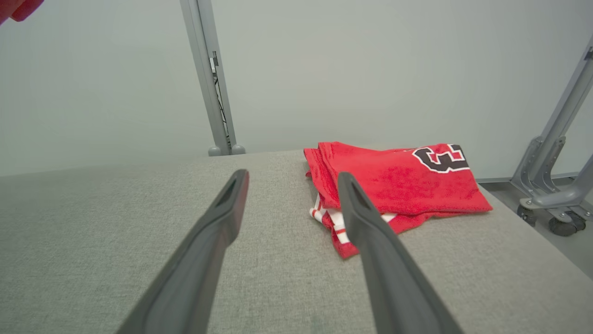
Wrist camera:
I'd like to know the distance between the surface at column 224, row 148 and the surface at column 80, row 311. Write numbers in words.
fifty-five centimetres
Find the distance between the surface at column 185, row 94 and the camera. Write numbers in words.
fifty-nine centimetres
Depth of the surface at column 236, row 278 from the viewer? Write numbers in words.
nineteen centimetres
